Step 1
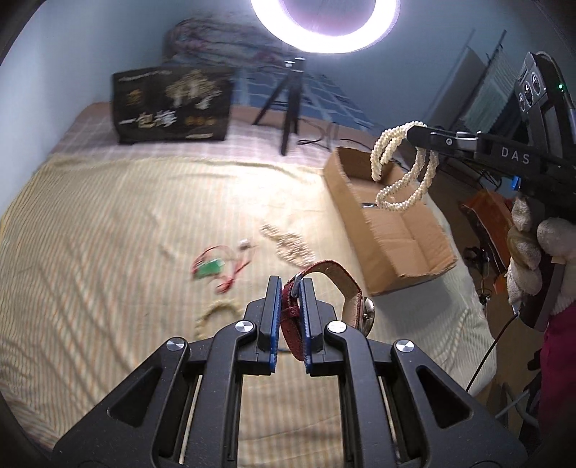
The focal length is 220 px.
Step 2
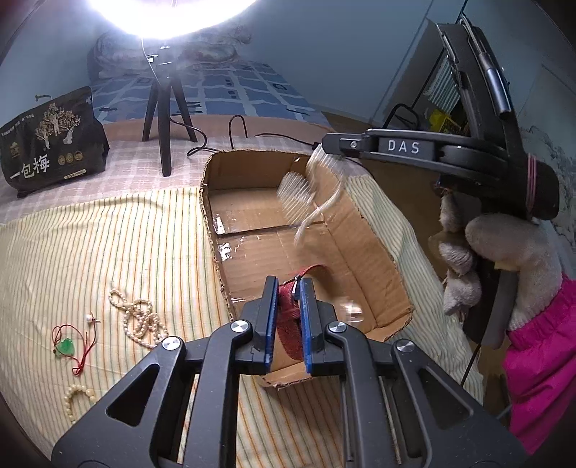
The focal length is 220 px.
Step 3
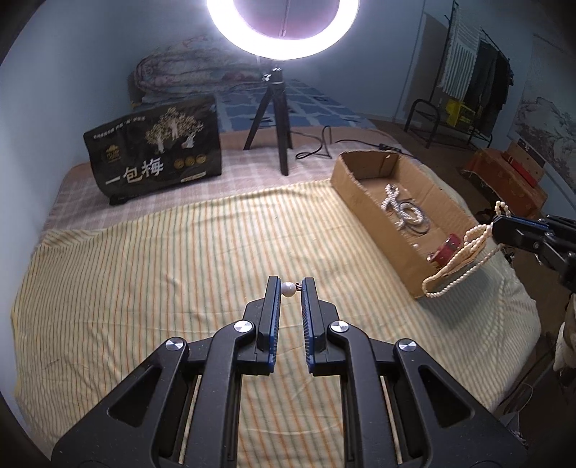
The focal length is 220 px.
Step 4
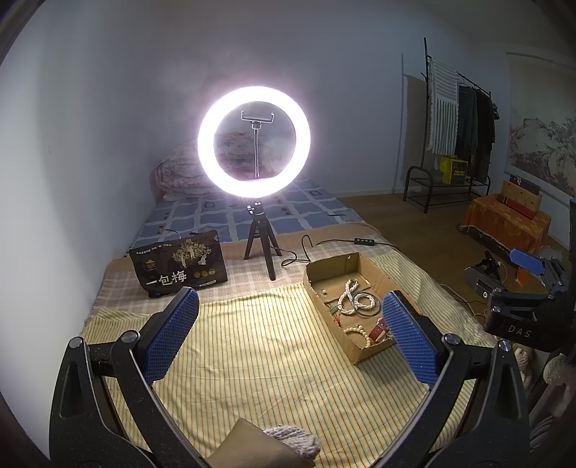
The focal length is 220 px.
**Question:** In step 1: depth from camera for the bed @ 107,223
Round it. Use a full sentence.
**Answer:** The camera is separated from the bed @ 107,223 by 22 cm.

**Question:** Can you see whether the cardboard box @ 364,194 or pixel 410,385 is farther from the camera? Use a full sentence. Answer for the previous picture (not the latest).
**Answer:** When the cardboard box @ 364,194 and pixel 410,385 are compared by camera distance, the farther is the cardboard box @ 364,194.

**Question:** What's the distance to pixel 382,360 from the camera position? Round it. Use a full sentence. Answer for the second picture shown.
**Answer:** The distance between the lens and pixel 382,360 is 6 cm.

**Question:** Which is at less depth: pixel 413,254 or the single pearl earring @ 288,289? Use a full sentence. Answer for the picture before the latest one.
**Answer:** Between pixel 413,254 and the single pearl earring @ 288,289, the lens is nearest to the single pearl earring @ 288,289.

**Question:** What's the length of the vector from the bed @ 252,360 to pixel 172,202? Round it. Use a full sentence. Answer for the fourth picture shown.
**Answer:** Taking depth into account, the bed @ 252,360 and pixel 172,202 are 108 cm apart.

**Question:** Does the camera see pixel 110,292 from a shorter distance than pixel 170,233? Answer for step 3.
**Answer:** Yes

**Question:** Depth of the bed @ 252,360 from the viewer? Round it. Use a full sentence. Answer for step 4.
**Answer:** Judging by eye, the bed @ 252,360 is 36 cm from the camera.

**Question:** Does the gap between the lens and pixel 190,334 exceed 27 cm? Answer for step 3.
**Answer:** No

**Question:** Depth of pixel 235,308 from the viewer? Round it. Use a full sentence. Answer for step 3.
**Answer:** Pixel 235,308 appears at a camera distance of 23 cm.

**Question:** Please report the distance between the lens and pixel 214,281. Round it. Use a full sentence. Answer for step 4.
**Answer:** Looking through the camera, pixel 214,281 is about 55 cm away.

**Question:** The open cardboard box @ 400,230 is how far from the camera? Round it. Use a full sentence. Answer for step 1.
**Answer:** Seen from the camera, the open cardboard box @ 400,230 lies at a depth of 38 cm.

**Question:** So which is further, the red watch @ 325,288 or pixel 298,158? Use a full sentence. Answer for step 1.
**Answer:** Between the red watch @ 325,288 and pixel 298,158, the more distant from the lens is pixel 298,158.

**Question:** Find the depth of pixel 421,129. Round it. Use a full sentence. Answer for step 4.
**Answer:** Pixel 421,129 is at a depth of 198 cm.

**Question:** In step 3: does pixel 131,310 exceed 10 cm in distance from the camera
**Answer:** Yes

